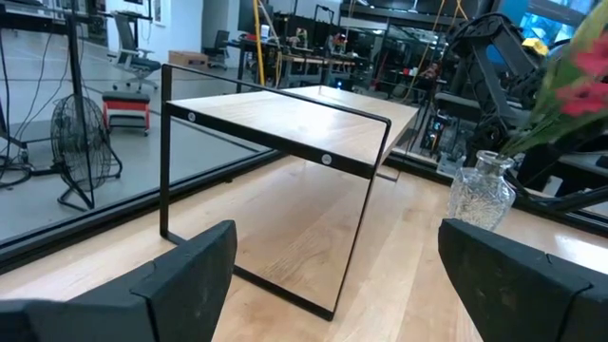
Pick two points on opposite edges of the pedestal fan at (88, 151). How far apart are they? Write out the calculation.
Physical size ~ 31.3 cm
Edge pixels: (53, 155), (111, 149)
Size in pixels = sqrt((111 - 53)**2 + (155 - 149)**2) = 58 px
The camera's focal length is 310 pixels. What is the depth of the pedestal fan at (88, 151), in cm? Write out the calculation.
Depth = focal length * physical size / size in pixels = 310 * 31.3 / 58 = 167.3 cm
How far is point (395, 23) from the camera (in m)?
3.89
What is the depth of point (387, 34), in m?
3.80
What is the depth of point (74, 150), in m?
1.54
